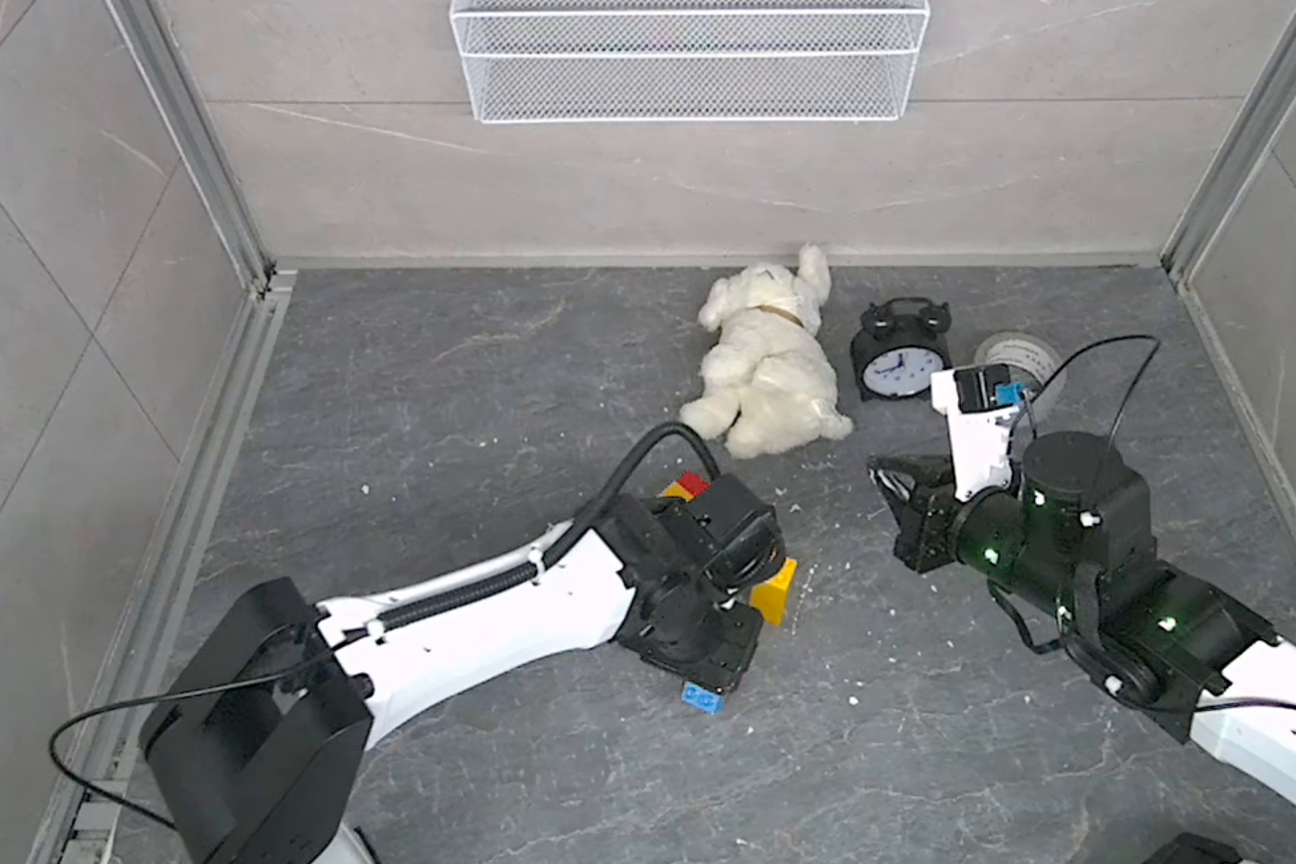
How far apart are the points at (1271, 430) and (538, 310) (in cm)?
86.9
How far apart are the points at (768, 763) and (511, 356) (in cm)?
53.5
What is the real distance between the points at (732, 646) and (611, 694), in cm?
20.2
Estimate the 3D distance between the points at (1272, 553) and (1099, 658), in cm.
55.0
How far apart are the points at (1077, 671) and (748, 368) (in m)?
0.418
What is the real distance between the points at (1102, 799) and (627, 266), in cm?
76.5
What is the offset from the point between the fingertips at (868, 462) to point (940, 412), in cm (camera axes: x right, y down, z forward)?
3.5, -4.5, -7.9
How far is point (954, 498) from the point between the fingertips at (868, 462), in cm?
10.5
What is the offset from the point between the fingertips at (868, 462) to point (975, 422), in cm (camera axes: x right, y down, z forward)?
5.4, -3.9, -9.9
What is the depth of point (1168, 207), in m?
1.217
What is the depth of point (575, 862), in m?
0.799
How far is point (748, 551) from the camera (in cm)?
67.7
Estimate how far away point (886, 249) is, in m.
1.257
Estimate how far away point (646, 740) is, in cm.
86.1
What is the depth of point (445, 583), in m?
0.517
